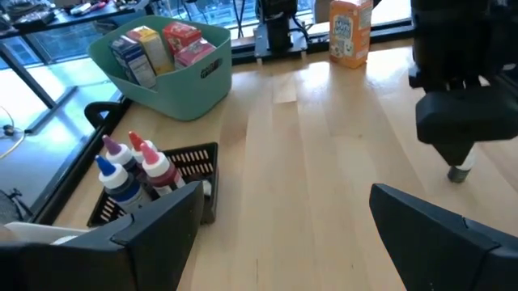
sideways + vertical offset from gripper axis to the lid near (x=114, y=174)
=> 17.9 cm left; 7.5 cm down
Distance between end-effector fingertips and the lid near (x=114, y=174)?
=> Around 26.0 cm
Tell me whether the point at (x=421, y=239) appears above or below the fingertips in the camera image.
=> Below
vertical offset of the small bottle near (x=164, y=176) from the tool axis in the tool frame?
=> 8.0 cm down
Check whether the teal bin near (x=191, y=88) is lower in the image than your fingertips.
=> No
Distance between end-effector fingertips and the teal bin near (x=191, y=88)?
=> Around 39.6 cm
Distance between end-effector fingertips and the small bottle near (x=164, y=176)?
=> Around 23.2 cm
